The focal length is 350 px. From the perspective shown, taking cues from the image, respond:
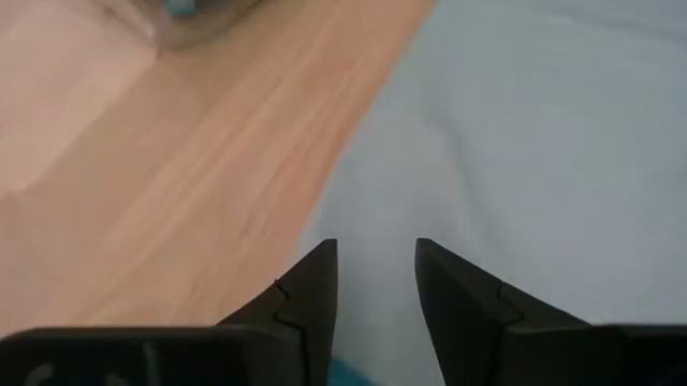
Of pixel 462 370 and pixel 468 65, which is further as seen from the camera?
pixel 468 65

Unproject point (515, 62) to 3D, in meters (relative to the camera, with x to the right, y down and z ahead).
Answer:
(0.084, -0.067, 0.171)

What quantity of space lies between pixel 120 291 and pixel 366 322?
9.4 cm

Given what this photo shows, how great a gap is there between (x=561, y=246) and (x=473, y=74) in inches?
3.52

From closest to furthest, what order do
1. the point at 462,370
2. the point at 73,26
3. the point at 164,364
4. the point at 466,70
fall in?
the point at 164,364
the point at 462,370
the point at 466,70
the point at 73,26

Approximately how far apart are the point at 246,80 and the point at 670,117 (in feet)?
0.649

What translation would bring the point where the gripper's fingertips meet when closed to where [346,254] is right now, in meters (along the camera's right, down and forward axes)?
(-0.010, 0.003, 0.025)

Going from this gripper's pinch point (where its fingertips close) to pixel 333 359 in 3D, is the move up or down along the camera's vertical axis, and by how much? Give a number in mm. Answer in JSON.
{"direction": "down", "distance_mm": 37}

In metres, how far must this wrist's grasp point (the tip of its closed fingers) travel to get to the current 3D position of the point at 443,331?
0.032

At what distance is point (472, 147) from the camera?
0.152m

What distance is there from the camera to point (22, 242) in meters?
0.142

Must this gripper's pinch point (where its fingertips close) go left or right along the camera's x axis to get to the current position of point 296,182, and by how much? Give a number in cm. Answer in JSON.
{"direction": "left", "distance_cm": 3.1}

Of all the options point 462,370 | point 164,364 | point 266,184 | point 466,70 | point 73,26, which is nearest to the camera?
point 164,364

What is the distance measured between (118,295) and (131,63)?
0.402 feet

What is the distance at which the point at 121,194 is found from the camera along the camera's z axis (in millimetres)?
149

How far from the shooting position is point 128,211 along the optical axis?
14.6cm

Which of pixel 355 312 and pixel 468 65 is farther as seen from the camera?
pixel 468 65

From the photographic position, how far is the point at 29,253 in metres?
0.140

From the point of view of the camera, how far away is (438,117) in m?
0.159

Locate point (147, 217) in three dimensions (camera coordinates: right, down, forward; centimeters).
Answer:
(-8.3, 0.9, 14.5)

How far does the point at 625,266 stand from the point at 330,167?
4.71 inches

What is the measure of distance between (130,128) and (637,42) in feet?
0.834

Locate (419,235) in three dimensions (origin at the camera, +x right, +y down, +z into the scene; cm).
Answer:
(2.8, 1.5, 13.6)

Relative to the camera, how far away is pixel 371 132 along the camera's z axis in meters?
0.157

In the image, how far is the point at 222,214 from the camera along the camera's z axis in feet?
0.471

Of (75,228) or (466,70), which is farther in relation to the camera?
(466,70)

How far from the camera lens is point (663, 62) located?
16.8cm
